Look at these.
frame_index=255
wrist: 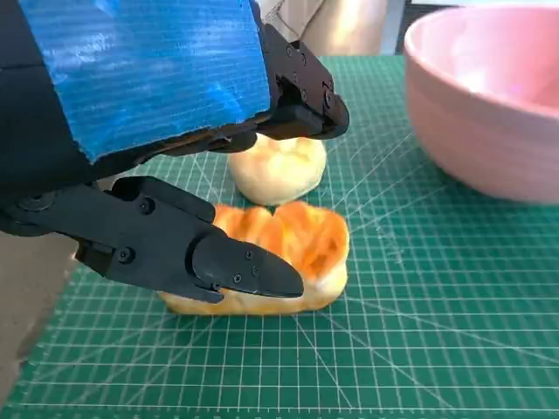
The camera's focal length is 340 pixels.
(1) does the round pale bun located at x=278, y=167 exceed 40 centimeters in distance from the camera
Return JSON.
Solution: {"answer": false}
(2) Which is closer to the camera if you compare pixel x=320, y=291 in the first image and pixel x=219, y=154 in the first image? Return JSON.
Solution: {"answer": "pixel x=320, y=291 in the first image"}
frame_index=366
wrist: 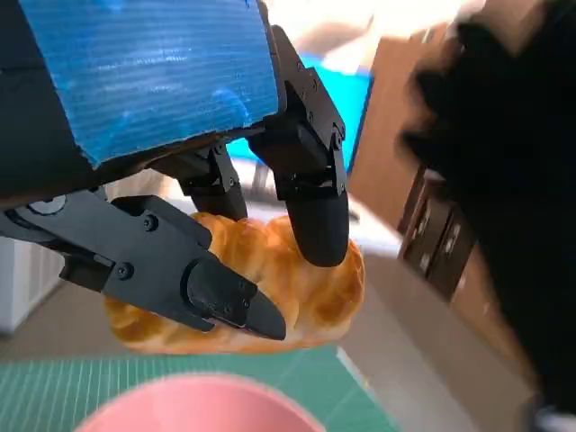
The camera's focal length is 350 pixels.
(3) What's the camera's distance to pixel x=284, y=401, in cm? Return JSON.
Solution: {"answer_cm": 30.6}
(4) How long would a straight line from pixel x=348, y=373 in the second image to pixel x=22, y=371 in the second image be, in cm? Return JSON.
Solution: {"answer_cm": 41.2}
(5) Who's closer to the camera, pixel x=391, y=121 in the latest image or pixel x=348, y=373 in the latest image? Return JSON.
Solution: {"answer": "pixel x=348, y=373 in the latest image"}
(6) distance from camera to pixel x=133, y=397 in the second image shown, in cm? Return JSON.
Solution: {"answer_cm": 26.7}
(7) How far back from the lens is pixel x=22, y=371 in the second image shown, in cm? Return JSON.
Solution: {"answer_cm": 38.9}
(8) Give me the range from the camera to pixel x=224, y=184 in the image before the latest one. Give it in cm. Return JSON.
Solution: {"answer_cm": 28.0}
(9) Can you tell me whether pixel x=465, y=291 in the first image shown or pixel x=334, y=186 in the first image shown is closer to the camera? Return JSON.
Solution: {"answer": "pixel x=465, y=291 in the first image shown"}
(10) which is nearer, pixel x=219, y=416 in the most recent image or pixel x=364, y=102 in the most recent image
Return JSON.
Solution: {"answer": "pixel x=219, y=416 in the most recent image"}
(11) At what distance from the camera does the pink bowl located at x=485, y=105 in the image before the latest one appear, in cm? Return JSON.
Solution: {"answer_cm": 18.3}
